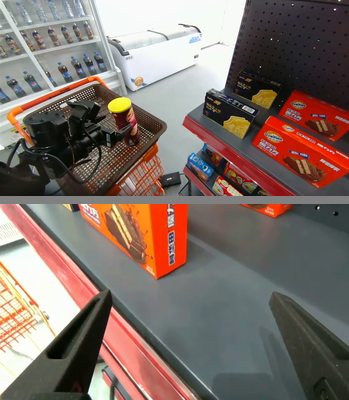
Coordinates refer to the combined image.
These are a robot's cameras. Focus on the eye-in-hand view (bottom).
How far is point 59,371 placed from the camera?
0.227 ft

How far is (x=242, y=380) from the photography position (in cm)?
12.6

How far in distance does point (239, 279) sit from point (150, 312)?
85 mm

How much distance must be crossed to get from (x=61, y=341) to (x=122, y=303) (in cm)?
8.7

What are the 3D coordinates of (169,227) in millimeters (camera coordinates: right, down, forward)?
(-4, -56, 155)

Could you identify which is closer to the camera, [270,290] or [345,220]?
[270,290]

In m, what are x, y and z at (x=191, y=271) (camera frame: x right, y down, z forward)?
(0.016, -0.028, 0.190)

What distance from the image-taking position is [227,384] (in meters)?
0.12

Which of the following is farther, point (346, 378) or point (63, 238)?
point (63, 238)

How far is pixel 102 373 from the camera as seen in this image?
3.331 ft

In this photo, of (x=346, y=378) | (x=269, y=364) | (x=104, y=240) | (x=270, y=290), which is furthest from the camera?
(x=104, y=240)

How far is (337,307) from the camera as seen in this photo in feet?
0.53

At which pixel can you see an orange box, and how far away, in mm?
(144, 228), 153 mm

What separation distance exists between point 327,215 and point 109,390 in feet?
3.33

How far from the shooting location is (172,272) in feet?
0.62

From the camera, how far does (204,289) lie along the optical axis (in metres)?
0.18

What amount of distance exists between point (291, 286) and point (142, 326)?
0.435 ft

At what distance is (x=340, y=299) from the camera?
167 millimetres
